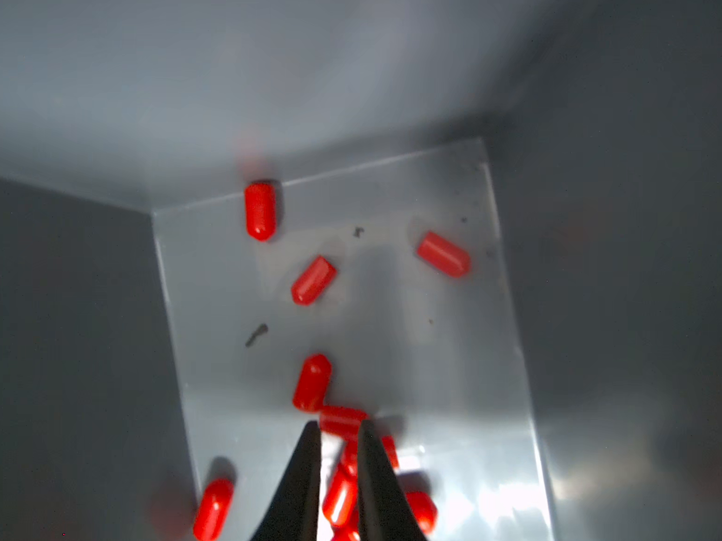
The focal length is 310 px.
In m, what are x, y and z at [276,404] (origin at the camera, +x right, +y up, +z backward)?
(-0.033, -0.048, -0.121)

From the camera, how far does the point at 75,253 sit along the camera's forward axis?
8.5 cm

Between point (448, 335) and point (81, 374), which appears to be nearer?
point (81, 374)

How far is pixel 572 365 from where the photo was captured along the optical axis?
0.288 feet

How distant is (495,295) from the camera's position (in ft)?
0.39

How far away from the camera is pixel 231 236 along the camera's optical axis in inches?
4.75

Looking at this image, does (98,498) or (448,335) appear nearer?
(98,498)

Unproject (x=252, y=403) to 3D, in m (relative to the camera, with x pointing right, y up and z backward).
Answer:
(-0.043, -0.049, -0.121)

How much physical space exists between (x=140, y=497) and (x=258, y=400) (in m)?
0.04

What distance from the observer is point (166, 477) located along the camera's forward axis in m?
0.11

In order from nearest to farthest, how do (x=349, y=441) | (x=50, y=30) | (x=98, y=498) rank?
1. (x=50, y=30)
2. (x=98, y=498)
3. (x=349, y=441)

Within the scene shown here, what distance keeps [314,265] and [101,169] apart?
0.222 ft

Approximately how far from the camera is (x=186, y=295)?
121 millimetres

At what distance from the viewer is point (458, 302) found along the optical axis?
121 millimetres

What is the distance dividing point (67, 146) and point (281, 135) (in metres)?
0.05

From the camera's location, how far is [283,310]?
0.12m

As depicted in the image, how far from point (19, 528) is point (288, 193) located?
109mm

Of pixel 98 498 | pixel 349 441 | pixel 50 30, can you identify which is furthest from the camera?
pixel 349 441

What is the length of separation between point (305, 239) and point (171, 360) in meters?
0.07

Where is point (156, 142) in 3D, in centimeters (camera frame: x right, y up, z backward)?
(-5.0, 2.9, -7.3)

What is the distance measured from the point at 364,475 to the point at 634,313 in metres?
0.07

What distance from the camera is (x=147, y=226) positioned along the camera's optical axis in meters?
0.12

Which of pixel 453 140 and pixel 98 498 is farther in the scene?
pixel 453 140
